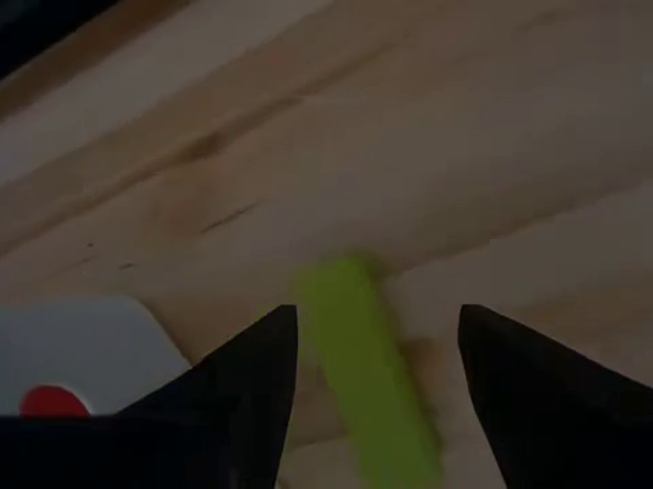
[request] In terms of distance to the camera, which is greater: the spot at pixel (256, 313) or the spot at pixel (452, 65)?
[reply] The spot at pixel (256, 313)
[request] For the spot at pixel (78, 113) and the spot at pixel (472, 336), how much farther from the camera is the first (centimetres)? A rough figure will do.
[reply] Approximately 8 centimeters
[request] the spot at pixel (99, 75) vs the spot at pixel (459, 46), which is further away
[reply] The spot at pixel (99, 75)
